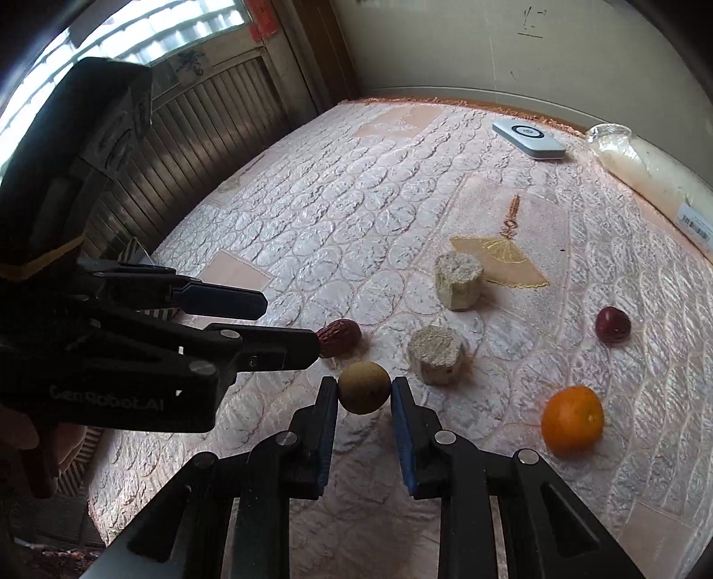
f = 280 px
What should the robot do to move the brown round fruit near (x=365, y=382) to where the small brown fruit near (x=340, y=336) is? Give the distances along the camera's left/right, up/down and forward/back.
1.3 cm to the left, 1.6 cm up, 3.9 cm forward
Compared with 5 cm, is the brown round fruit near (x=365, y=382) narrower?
yes
